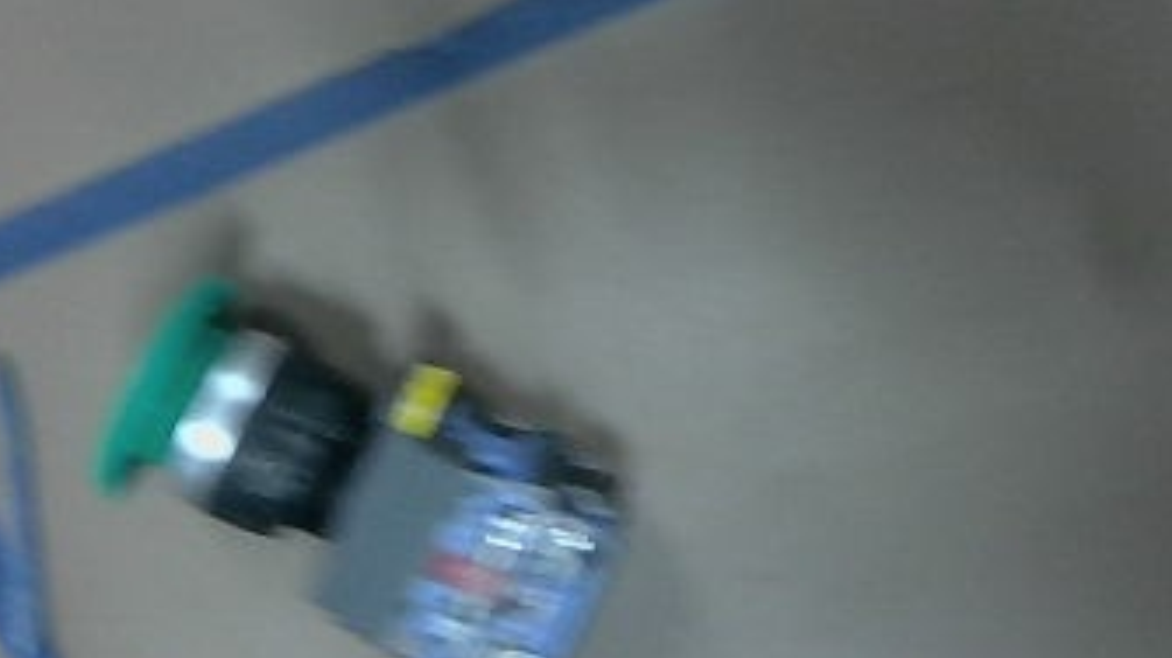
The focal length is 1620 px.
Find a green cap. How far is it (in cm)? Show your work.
Pixel: (190, 337)
Edges: (106, 493), (221, 281)
Apparent span = sqrt((221 - 106)**2 + (493 - 281)**2) = 241 px
Physical span ~ 3.6 cm
Distance from the camera = focal length * physical span / apparent span = 1620 * 3.6 / 241 = 24.2 cm
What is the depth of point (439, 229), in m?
0.27
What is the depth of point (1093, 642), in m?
0.26
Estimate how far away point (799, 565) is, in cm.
26.8
